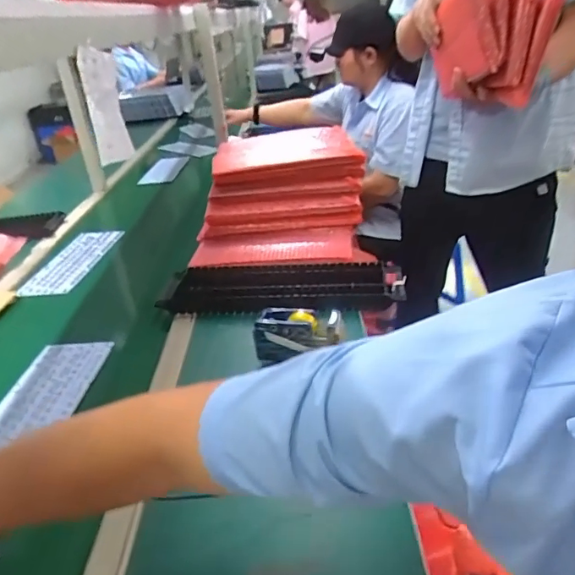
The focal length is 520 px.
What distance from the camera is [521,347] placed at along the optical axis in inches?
9.60

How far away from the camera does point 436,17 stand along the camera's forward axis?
0.928 meters

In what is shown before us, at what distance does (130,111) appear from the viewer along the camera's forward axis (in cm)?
269.6

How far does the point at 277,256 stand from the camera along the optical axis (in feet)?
3.544

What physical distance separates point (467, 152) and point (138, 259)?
1194 mm

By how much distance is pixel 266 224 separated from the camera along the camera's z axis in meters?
1.181

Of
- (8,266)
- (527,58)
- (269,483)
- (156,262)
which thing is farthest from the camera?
(156,262)

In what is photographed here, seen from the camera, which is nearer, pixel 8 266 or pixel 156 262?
pixel 8 266

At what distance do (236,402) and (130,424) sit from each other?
9.5 centimetres

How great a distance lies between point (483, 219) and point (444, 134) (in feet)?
0.841

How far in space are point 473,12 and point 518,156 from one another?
1.323 ft

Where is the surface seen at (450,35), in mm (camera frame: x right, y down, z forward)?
(280, -433, 889)

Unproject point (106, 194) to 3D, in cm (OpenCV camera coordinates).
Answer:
(-59.9, -30.7, 171.6)

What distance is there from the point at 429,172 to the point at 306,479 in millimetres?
1021

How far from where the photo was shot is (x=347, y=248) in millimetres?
1083

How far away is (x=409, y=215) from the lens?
125.8 centimetres

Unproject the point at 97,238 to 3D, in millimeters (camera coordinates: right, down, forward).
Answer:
(-505, -131, 1375)

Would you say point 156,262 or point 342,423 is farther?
point 156,262

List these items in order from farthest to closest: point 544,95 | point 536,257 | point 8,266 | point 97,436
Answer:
point 536,257, point 8,266, point 544,95, point 97,436

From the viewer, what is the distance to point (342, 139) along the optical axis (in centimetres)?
130.5

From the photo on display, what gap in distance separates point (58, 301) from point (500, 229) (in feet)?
3.542

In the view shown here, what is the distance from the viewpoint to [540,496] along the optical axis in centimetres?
22.5

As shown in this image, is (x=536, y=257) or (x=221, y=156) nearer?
(x=221, y=156)
